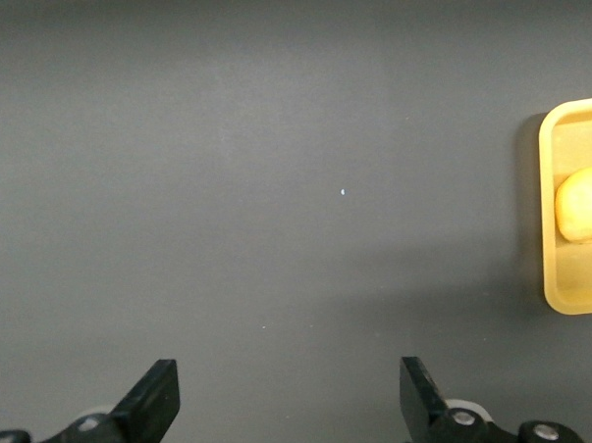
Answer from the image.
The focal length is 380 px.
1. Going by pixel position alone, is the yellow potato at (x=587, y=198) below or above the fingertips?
above
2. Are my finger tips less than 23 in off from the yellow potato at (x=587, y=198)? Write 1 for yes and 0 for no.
1
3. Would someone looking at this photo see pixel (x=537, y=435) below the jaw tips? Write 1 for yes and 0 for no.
1
